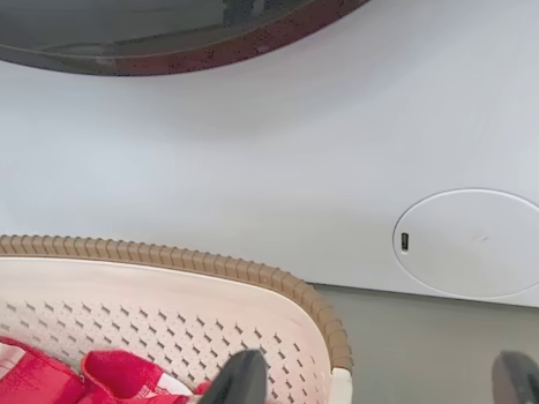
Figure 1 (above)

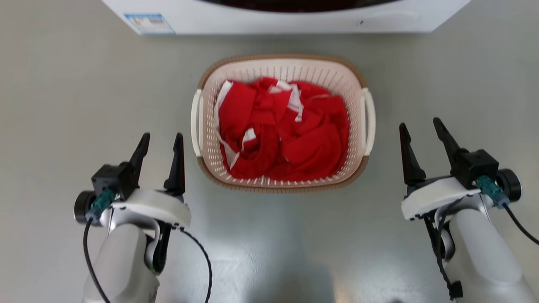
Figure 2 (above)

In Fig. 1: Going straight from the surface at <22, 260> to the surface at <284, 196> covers 144 millimeters.
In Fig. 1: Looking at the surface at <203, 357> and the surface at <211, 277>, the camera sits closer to the surface at <211, 277>.
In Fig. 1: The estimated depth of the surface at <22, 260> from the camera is 334 millimeters.
